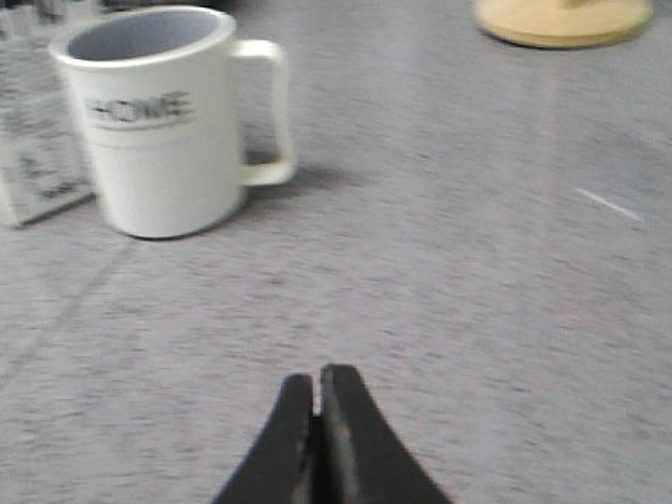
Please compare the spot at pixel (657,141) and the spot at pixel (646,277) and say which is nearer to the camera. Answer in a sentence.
Pretty sure it's the spot at pixel (646,277).
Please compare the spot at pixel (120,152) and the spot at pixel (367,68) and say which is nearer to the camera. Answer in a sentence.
Pretty sure it's the spot at pixel (120,152).
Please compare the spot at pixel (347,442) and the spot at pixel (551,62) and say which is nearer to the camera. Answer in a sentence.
Pretty sure it's the spot at pixel (347,442).
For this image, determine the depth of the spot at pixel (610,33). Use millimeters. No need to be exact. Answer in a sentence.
I'd estimate 528 millimeters.
